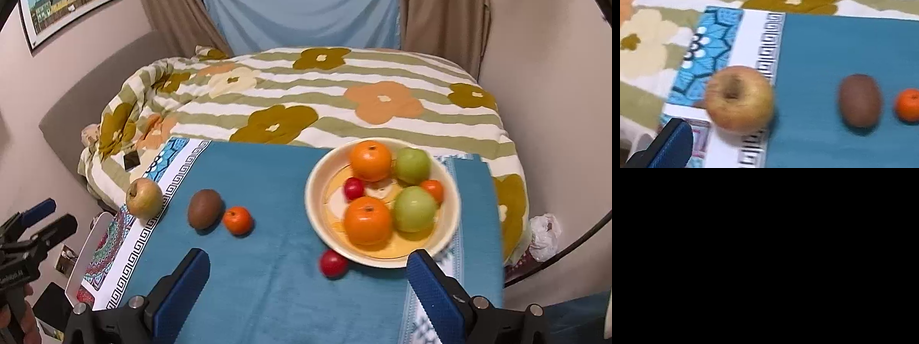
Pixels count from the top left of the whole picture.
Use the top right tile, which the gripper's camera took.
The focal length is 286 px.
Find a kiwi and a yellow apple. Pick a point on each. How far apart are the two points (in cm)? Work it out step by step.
Kiwi: pixel (860, 100), depth ≈ 28.9 cm
Yellow apple: pixel (739, 99), depth ≈ 26.0 cm
Offset in the image plane ≈ 11.9 cm
Depth offset = 28.9 − 26.0 = 2.9 cm
Distance = √(offset in the image plane² + depth offset²) = √(11.9² + 2.9²) = 12.2 cm
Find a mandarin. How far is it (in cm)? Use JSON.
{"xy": [911, 105], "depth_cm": 29.2}
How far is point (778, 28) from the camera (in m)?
0.41
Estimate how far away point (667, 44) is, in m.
0.64
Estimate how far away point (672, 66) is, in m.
0.58
